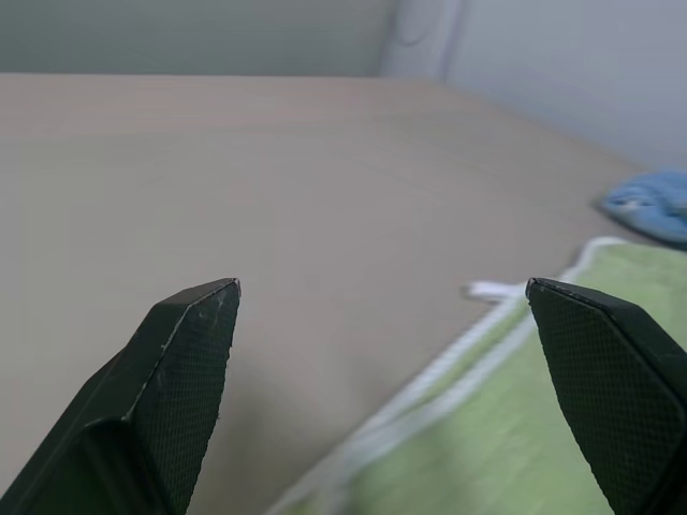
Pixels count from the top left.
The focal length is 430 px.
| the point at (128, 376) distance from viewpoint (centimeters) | 6.1 |
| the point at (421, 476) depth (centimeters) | 16.5 |
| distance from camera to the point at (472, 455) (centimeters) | 17.6 |
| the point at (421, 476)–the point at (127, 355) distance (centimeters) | 13.9 |
